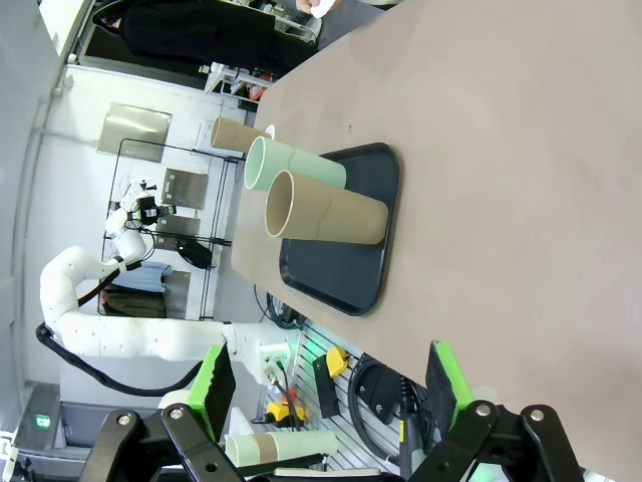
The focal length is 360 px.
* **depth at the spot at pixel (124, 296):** 3.528 metres
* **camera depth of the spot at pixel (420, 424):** 0.543 metres
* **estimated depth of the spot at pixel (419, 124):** 0.475 metres
